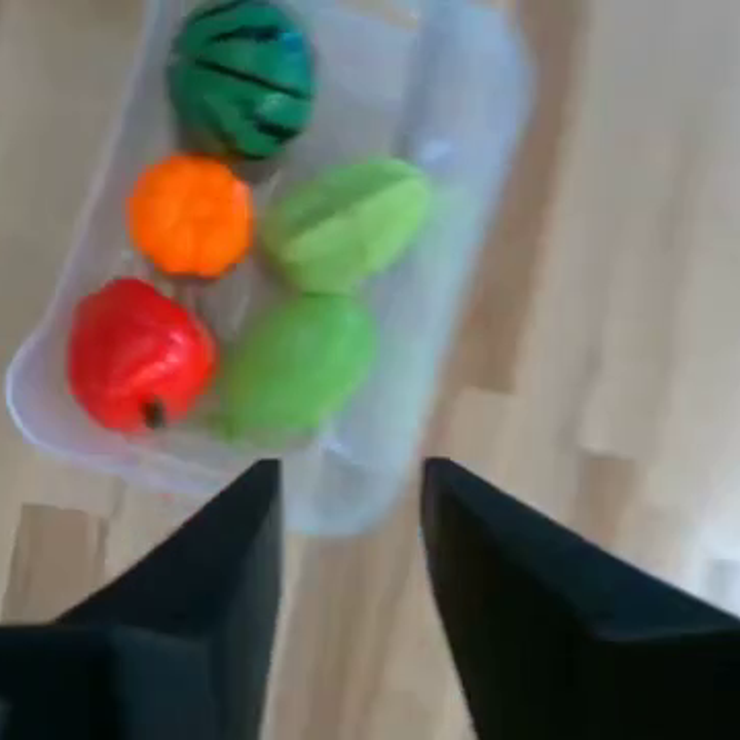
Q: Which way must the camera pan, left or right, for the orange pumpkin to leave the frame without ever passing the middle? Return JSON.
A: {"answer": "right"}
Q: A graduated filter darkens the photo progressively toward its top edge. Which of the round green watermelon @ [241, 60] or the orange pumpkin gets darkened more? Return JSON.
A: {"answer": "the round green watermelon"}
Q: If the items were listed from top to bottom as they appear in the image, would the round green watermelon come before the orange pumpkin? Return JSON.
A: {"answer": "yes"}
